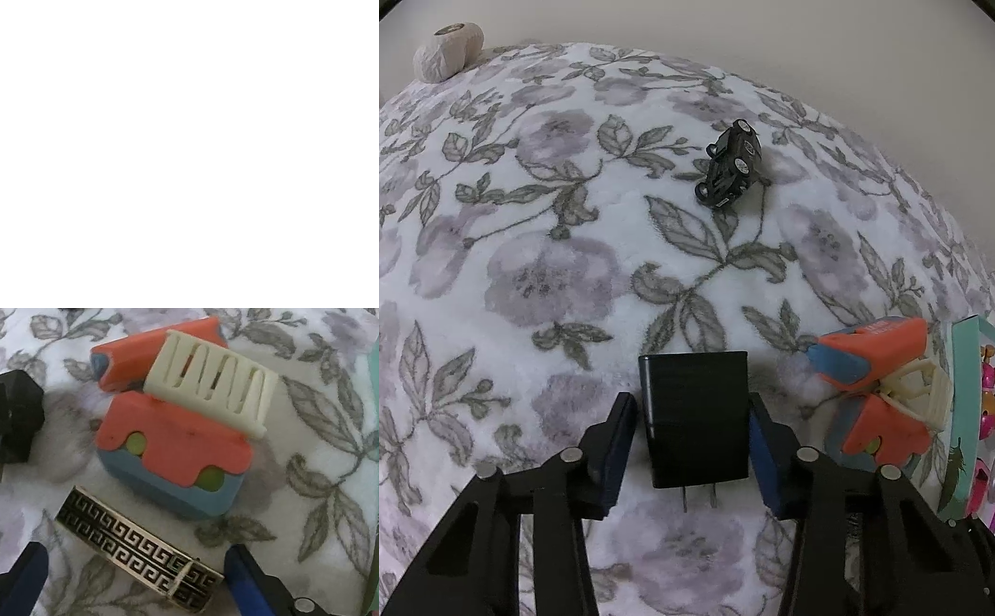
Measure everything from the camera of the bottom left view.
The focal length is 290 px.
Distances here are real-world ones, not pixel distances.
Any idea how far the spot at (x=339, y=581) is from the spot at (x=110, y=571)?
~11.2 cm.
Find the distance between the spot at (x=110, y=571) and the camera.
~12.7 cm.
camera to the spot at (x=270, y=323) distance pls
~18.0 cm.
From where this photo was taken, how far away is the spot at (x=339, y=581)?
~11.8 cm.
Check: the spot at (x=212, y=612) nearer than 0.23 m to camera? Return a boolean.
True
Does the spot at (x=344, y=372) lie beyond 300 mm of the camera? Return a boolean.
False
